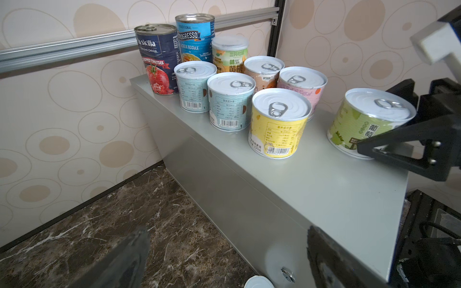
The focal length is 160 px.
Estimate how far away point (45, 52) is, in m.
0.338
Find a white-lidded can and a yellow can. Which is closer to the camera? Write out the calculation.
White-lidded can: at (192, 72), depth ≈ 28.2 cm
Yellow can: at (281, 110), depth ≈ 20.0 cm
Depths: 20.0 < 28.2
Closer to the camera: yellow can
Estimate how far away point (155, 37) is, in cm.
27.7
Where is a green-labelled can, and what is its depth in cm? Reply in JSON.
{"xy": [373, 111], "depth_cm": 19.3}
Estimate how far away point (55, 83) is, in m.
0.387
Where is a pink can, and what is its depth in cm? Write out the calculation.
Pixel: (300, 79)
Endpoints: (278, 80), (319, 98)
Size in pixels = √((319 - 278)² + (98 - 80)²) = 45 px
Physical size ≈ 7.0 cm
Distance = focal length × physical size / size in pixels = 160 × 7.0 / 45 = 24.9 cm
